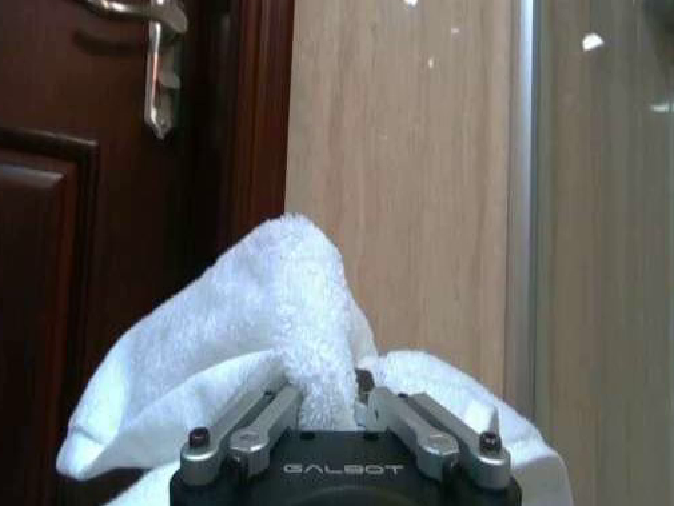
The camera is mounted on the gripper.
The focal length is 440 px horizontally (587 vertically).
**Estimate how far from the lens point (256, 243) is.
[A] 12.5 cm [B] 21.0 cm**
[B] 21.0 cm

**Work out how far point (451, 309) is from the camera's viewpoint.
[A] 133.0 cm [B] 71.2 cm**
[B] 71.2 cm

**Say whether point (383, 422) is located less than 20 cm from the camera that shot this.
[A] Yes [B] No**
[A] Yes

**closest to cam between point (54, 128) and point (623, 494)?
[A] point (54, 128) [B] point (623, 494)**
[A] point (54, 128)

